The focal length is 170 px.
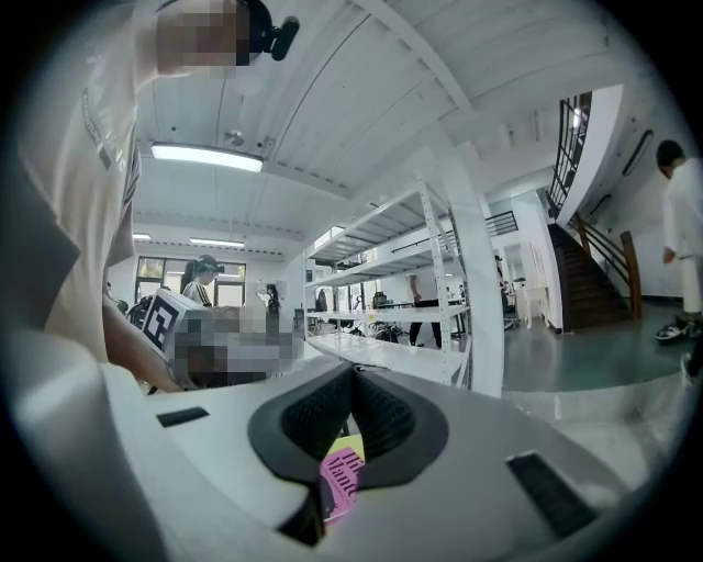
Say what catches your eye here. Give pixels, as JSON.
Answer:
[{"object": "book", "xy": [343, 474]}]

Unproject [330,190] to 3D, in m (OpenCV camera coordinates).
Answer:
(-0.323, -1.295, 2.281)

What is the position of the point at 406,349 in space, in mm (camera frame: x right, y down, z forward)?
(554, 726, 1544)

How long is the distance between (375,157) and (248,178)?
1800 mm

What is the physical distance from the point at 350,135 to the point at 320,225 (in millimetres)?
2025

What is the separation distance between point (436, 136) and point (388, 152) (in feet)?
2.17

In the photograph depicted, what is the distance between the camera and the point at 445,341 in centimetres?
82.8

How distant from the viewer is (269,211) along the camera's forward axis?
2.89 meters

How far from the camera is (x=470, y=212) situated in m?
1.12

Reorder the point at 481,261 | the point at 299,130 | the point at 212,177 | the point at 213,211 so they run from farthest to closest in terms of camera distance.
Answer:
the point at 213,211 > the point at 212,177 > the point at 299,130 > the point at 481,261

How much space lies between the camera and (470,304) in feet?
3.60

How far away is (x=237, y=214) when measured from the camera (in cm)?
278.2

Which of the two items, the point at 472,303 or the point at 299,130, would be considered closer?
the point at 472,303

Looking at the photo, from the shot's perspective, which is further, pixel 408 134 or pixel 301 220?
pixel 301 220

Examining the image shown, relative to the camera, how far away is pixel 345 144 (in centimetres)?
165.3

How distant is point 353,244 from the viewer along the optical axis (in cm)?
205.7

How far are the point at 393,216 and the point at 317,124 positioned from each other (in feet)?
4.23

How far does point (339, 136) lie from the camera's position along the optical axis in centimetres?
154.2
